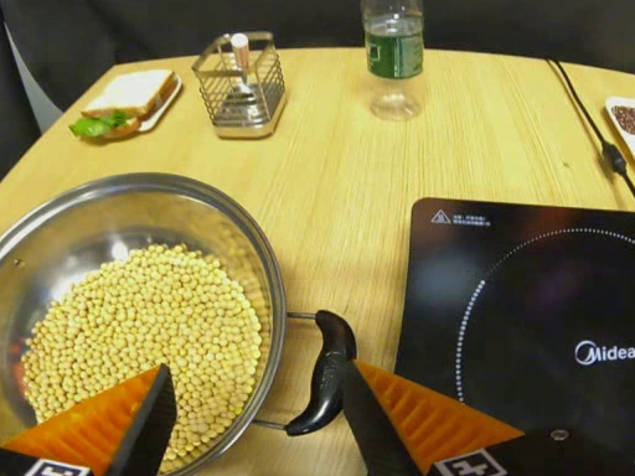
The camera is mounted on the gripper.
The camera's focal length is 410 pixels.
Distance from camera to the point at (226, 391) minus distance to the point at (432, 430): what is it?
5.4 in

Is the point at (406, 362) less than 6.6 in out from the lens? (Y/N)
N

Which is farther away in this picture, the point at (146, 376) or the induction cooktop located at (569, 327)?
the induction cooktop located at (569, 327)

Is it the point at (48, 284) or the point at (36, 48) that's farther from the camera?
the point at (36, 48)

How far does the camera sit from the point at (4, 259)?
10.5 in

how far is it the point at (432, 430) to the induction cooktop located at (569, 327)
7.2 in

